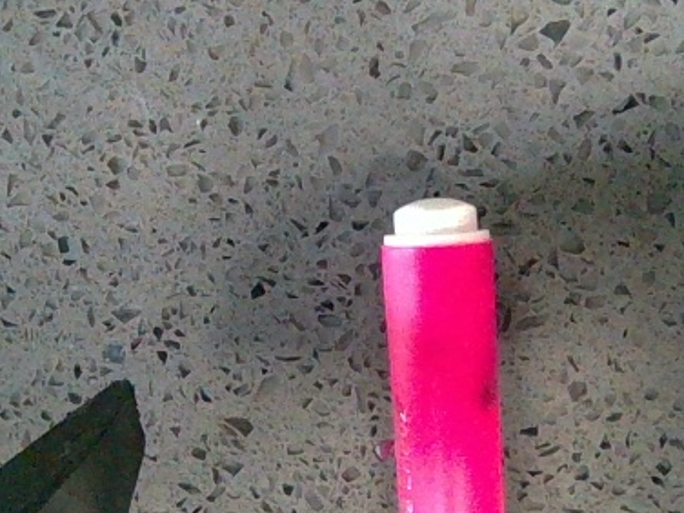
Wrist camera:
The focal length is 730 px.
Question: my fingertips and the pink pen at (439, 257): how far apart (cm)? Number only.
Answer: 2.1

